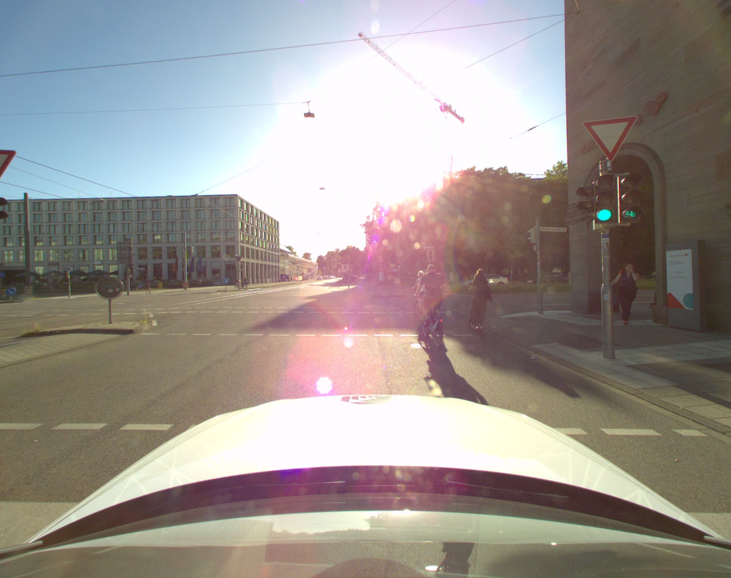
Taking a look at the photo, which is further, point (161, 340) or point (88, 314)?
point (88, 314)

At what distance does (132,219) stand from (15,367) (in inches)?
3632

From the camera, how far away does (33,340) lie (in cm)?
726

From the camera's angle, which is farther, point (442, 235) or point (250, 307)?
point (442, 235)

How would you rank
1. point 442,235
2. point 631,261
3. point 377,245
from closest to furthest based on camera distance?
point 631,261 → point 442,235 → point 377,245

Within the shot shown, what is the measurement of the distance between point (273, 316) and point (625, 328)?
1077 cm

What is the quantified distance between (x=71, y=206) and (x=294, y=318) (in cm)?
10070

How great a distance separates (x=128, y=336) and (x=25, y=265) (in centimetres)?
10776

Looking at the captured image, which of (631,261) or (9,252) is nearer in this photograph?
(631,261)

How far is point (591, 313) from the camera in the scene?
1031 centimetres

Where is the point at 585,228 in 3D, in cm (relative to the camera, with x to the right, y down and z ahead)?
(742, -200, 1049)

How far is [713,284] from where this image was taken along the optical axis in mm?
6748

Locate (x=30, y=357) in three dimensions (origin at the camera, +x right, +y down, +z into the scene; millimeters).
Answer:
(-6297, 1268, 5839)

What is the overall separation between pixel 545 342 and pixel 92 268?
10316cm

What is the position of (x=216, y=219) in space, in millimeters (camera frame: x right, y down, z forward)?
(-38148, -17453, 78284)

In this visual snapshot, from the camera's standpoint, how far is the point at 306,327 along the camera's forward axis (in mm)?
9494

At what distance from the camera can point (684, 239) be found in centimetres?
730

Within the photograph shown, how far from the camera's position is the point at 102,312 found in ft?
47.3

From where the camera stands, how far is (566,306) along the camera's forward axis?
14.0m

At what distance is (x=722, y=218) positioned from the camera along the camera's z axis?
6483mm

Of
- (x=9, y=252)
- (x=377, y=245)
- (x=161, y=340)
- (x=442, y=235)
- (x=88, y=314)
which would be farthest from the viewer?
(x=9, y=252)

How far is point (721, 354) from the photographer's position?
5261 millimetres

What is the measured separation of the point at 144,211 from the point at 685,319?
97.9 m
